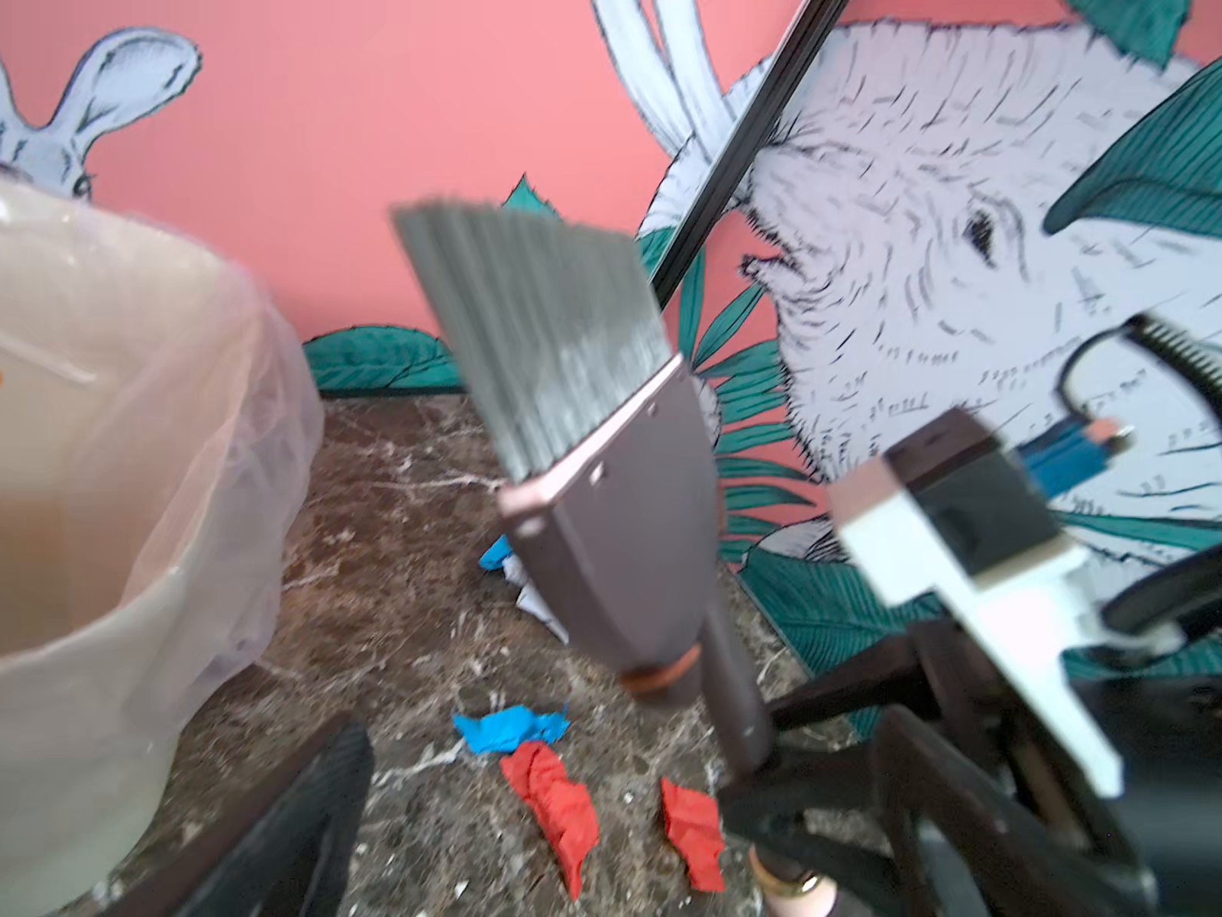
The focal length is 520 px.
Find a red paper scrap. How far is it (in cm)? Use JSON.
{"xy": [536, 775], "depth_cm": 40.3}
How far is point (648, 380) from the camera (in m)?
0.160
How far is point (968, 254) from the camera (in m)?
0.560
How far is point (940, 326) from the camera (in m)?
0.584
